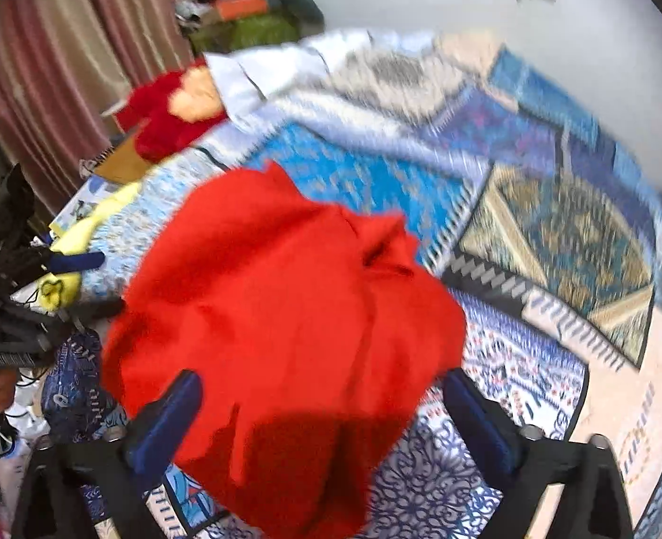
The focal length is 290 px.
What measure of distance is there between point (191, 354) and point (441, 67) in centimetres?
61.4

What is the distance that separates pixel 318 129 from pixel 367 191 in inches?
5.07

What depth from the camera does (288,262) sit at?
0.692ft

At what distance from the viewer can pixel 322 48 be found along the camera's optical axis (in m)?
0.54

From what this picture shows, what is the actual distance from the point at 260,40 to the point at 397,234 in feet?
4.80

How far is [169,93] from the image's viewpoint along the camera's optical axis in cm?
41.6

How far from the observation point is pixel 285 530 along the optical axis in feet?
0.35

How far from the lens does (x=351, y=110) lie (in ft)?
1.31

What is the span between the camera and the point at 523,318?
19.7 centimetres

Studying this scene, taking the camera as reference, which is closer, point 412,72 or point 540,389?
point 540,389

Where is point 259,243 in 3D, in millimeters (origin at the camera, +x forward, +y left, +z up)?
(239, 60, 22)

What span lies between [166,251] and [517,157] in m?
0.39

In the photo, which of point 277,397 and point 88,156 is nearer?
point 277,397

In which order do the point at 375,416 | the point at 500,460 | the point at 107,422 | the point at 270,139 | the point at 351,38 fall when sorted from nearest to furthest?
the point at 500,460 < the point at 375,416 < the point at 107,422 < the point at 270,139 < the point at 351,38

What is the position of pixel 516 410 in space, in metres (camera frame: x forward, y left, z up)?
(0.155, -0.131, -0.096)

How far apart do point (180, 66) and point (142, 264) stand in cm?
167.6

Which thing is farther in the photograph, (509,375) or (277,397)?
(509,375)

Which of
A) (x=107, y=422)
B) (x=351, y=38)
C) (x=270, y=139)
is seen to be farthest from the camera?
(x=351, y=38)

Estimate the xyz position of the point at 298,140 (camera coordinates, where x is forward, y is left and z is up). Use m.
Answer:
(0.358, 0.042, 0.172)

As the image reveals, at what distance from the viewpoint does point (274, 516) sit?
110 mm

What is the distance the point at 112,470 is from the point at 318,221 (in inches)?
8.92

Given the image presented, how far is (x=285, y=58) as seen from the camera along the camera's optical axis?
1.626 feet

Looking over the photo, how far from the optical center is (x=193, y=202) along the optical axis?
23.5 cm
